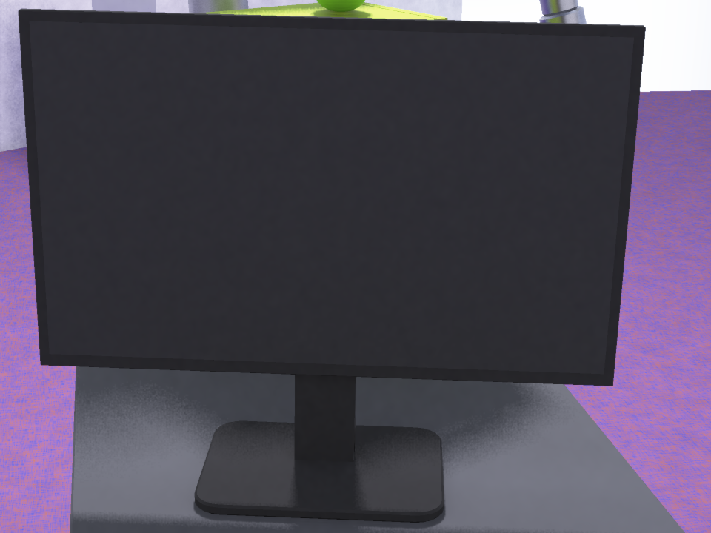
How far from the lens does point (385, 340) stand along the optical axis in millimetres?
1159

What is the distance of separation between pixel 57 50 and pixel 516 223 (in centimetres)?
41.3

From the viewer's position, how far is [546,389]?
139.9 centimetres

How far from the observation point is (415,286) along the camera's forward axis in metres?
1.14

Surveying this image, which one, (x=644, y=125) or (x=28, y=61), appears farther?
(x=644, y=125)

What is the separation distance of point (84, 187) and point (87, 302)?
10.6 centimetres

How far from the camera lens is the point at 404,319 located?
115.2cm

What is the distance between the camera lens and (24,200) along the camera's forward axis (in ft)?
14.90

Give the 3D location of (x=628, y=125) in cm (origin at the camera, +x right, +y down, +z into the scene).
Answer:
(22.7, -11.7, 108.7)

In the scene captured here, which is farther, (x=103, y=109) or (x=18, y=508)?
(x=18, y=508)

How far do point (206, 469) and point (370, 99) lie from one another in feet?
1.22

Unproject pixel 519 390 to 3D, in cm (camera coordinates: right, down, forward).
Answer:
(17.5, 13.2, 139.4)

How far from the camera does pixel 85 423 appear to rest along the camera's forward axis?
4.255ft

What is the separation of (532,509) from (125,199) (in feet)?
1.47

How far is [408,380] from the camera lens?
1.41 meters

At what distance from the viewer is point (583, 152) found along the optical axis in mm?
1096

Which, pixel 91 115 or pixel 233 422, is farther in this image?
pixel 233 422
